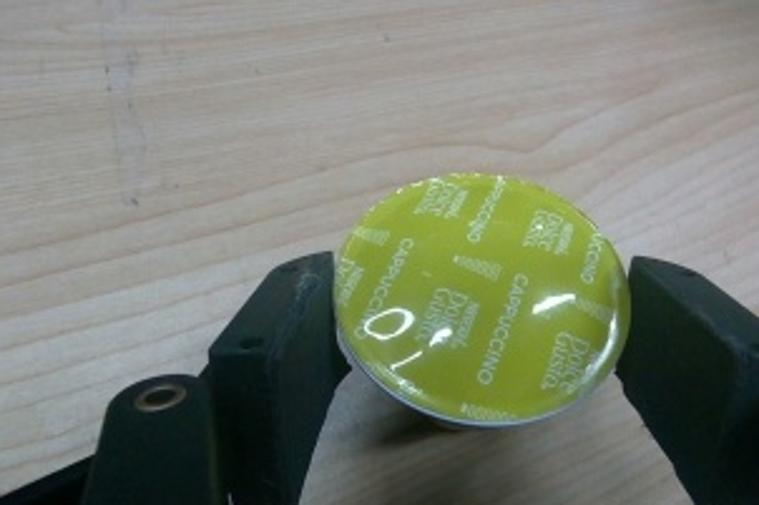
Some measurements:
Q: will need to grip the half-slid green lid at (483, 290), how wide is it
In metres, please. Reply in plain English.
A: I'd estimate 0.051 m.
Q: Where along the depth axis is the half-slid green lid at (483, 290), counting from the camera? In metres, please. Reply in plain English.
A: Somewhere near 0.092 m.
